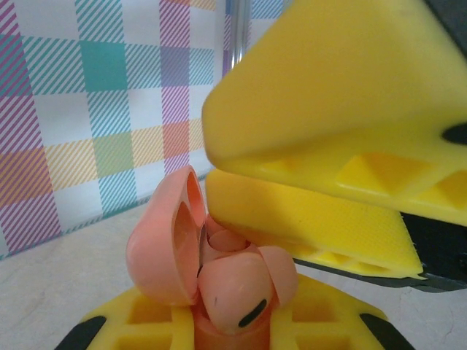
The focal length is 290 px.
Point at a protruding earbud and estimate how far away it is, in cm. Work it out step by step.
Position in the image: (234, 282)
Edge pixels: (227, 257), (248, 328)
Size in the image = √((248 - 227)² + (328 - 257)²) = 74 px
Physical size ≈ 1.5 cm
Distance = focal length × physical size / size in the image = 290 × 1.5 / 74 = 5.9 cm
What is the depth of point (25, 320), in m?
0.37
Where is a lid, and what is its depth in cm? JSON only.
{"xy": [163, 248], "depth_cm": 5.6}
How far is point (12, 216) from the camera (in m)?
0.49
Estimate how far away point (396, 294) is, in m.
0.45
